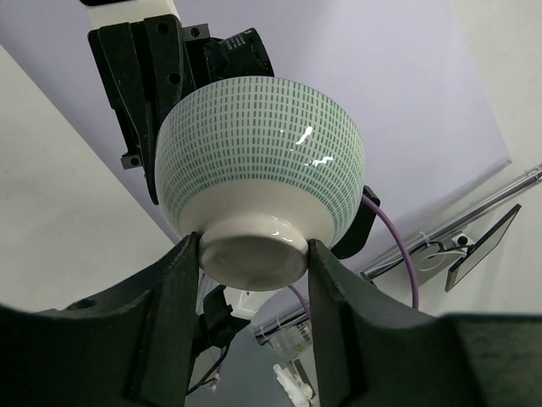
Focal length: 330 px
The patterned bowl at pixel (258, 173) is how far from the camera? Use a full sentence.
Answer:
From where the picture was taken, the patterned bowl at pixel (258, 173) is about 13.0 centimeters away.
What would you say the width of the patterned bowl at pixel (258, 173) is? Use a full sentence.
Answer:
The width of the patterned bowl at pixel (258, 173) is 9.0 centimeters.
